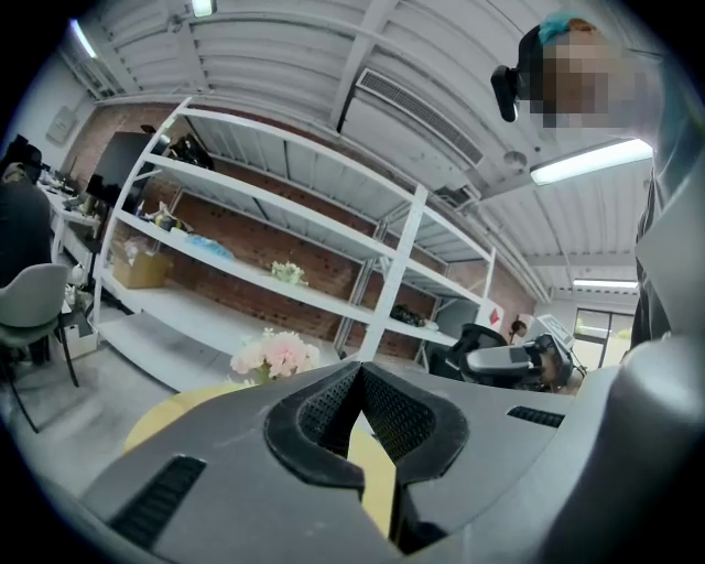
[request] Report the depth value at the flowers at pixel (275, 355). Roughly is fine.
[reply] 23 centimeters
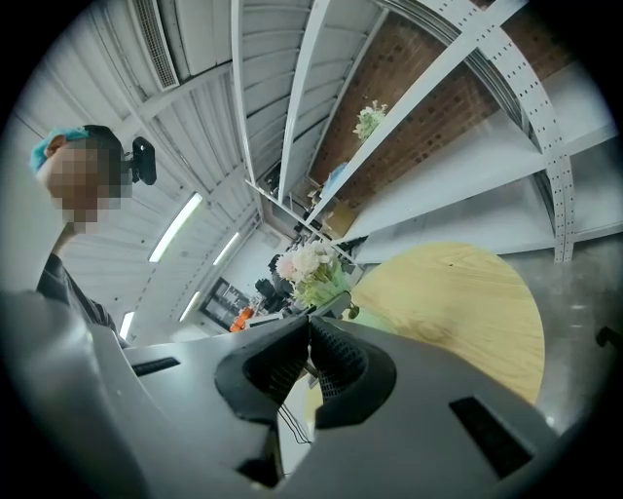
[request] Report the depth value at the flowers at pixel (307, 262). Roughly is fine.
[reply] 25 centimeters
